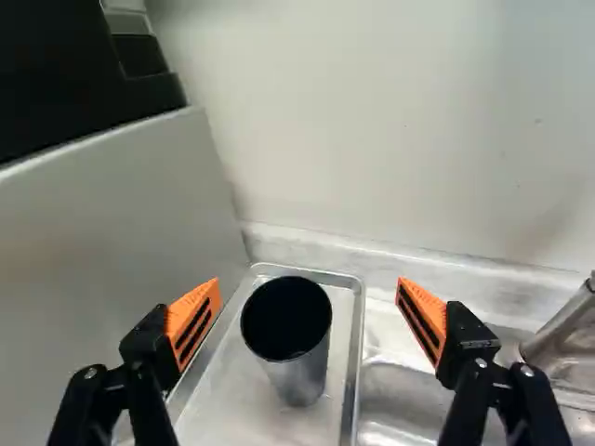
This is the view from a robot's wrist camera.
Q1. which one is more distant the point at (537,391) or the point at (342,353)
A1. the point at (342,353)

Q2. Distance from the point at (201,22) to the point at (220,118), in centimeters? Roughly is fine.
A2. 11 centimetres

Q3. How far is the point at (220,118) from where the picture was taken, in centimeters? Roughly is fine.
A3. 35 centimetres

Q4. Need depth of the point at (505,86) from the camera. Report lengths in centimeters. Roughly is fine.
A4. 23 centimetres

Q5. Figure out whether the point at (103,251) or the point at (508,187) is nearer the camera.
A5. the point at (103,251)

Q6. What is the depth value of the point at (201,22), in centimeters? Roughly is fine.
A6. 28 centimetres

